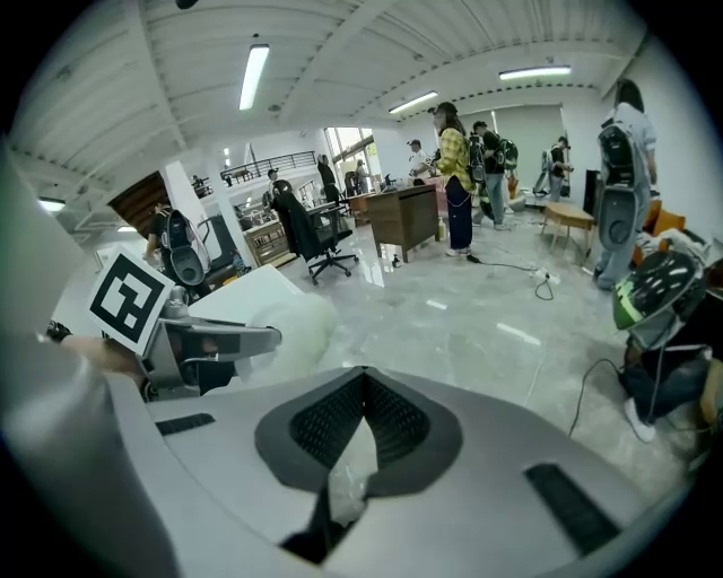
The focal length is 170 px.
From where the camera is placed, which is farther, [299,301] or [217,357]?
[299,301]

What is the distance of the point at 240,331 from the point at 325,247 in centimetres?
163.4

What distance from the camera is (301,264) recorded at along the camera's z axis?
2.609 metres

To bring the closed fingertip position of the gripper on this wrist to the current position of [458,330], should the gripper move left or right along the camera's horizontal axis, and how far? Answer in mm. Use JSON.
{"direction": "right", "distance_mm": 551}

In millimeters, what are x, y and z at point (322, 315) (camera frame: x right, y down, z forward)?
(-54, 39, 221)

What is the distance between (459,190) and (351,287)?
4.381 ft

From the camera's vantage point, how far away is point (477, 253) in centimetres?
158.8

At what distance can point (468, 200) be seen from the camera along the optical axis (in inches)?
52.61

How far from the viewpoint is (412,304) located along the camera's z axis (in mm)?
1189

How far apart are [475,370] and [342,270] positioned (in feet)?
5.376

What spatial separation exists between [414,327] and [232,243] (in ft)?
11.759

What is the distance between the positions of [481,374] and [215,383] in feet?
2.998

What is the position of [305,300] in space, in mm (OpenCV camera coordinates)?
(-79, 20, 228)

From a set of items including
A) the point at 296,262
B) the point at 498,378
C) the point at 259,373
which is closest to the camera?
the point at 259,373

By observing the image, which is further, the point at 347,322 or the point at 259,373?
the point at 347,322

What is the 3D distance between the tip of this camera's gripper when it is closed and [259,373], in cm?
13.2

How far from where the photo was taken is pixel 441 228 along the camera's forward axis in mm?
2051

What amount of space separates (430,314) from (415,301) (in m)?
0.172

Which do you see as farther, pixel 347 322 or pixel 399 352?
pixel 347 322

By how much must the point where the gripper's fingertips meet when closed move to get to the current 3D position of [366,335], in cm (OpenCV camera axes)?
(2.9, 25.8, 93.2)

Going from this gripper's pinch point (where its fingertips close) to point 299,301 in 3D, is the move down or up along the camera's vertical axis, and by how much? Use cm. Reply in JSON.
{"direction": "up", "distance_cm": 3.1}

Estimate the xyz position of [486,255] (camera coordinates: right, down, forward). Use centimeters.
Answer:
(125.7, -31.1, 151.2)

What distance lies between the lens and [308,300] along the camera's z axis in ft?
0.754

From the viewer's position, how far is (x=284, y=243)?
10.183ft

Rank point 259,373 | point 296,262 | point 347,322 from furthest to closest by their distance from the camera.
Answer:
point 296,262 > point 347,322 > point 259,373

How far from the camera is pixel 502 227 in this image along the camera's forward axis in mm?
2048

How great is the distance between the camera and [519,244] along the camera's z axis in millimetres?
1547
